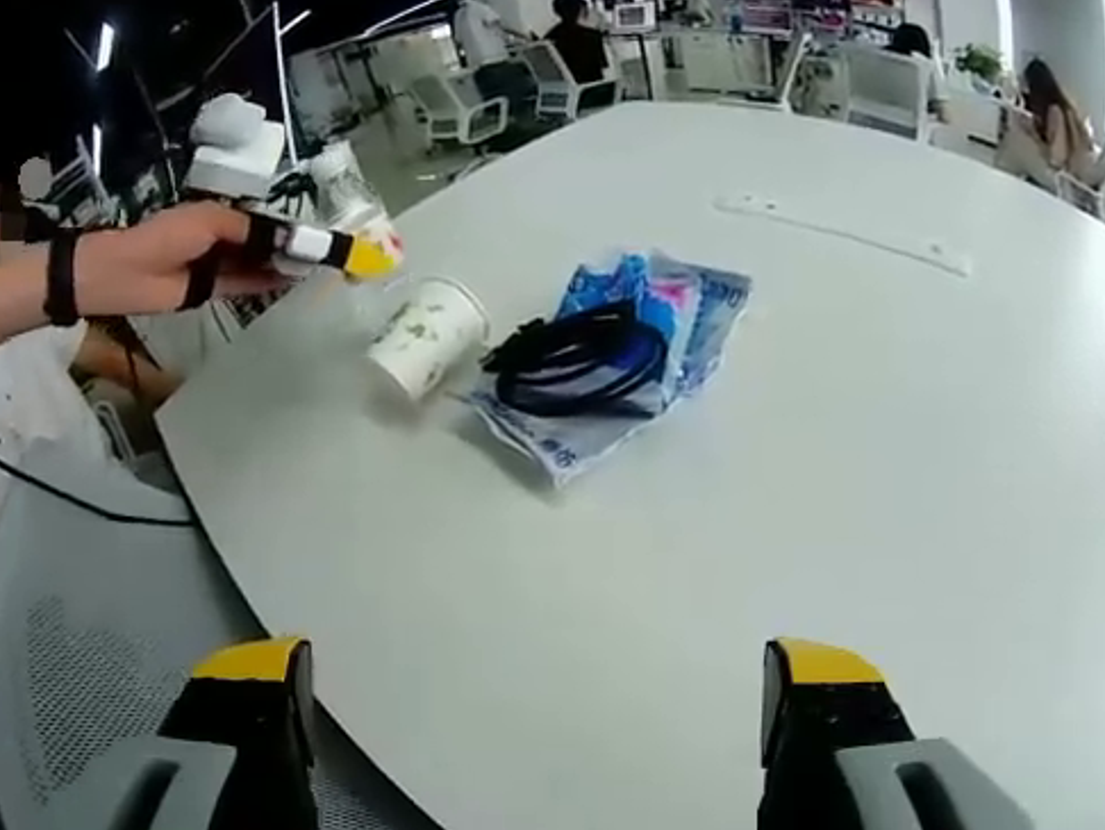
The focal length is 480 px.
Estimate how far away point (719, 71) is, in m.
3.875
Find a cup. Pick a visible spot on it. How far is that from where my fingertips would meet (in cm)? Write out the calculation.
Where the fingertips would meet: pixel (565, 627), depth ≈ 12.8 cm
Cup: pixel (439, 321), depth ≈ 32.3 cm
Ahead = object depth − fingertip depth = 32.3 − 12.8 = 19.5 cm
Right of the fingertips ≈ -7.0 cm
Down from the fingertips ≈ -13.1 cm
Straight-line distance = √(ahead² + right² + down²) = √(19.5² + (-7.0)² + (-13.1)²) = 24.5 cm
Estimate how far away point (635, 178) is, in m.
0.566
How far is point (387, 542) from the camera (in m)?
0.270
